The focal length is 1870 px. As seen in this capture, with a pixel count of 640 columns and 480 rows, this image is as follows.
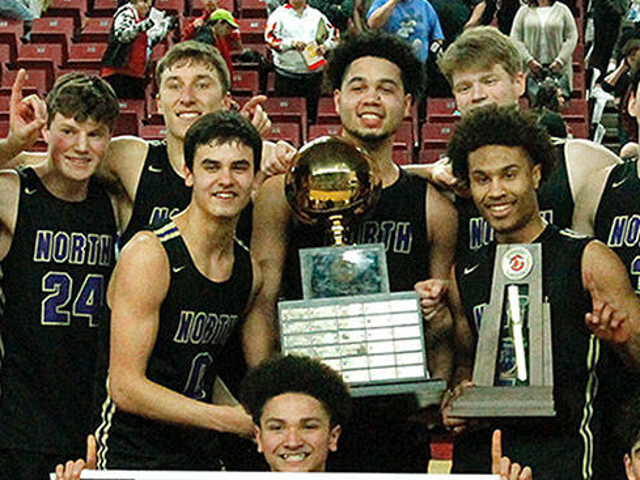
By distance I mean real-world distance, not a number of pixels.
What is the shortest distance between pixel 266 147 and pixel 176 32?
10.1 m

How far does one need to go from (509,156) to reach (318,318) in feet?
2.21

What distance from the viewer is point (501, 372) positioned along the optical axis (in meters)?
4.94

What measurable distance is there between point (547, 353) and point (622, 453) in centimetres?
48

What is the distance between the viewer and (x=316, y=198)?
510 centimetres

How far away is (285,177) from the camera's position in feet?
17.3

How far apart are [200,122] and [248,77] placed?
1090 cm

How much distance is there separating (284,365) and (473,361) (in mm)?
588

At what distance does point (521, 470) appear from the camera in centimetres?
475

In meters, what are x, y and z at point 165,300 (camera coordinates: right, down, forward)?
(-0.42, 0.16, 5.05)

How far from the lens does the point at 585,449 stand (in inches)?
200

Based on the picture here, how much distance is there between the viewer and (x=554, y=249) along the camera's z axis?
16.6 ft

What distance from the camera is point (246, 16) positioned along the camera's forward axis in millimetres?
16607

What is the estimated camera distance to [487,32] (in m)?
5.62

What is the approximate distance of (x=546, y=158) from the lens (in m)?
5.11

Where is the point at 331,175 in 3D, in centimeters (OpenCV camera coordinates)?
(3, -17, 507)

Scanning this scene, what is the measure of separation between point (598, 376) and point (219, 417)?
107 cm

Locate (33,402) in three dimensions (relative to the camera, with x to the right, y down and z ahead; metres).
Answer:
(-0.82, 0.46, 5.34)
